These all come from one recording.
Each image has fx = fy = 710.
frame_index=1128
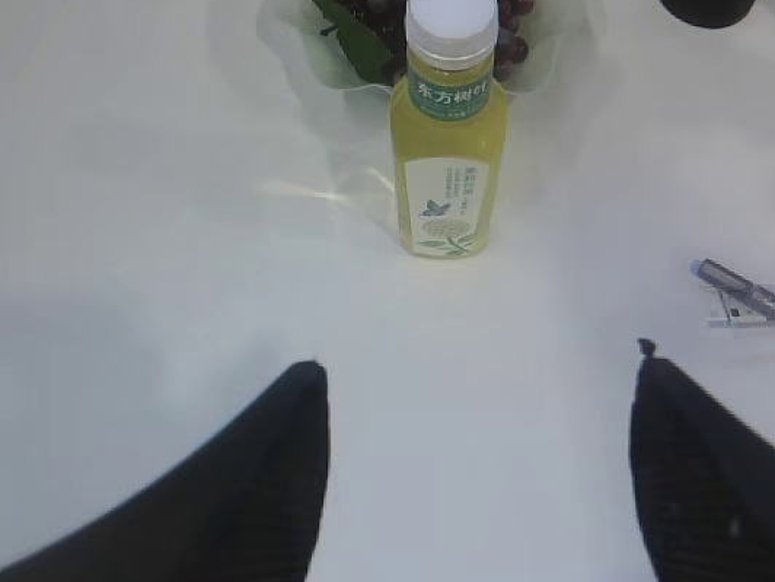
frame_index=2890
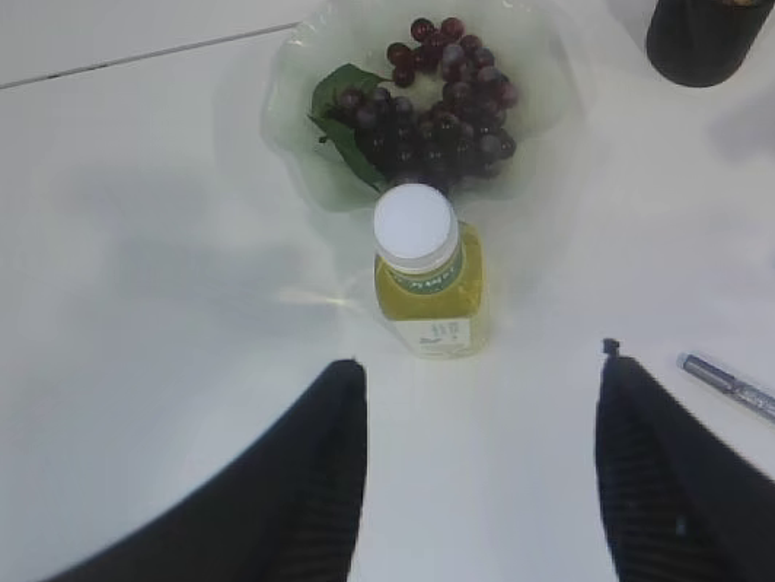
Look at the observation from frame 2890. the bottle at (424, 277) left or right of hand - Left
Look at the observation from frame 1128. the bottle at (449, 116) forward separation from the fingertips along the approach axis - 0.236 m
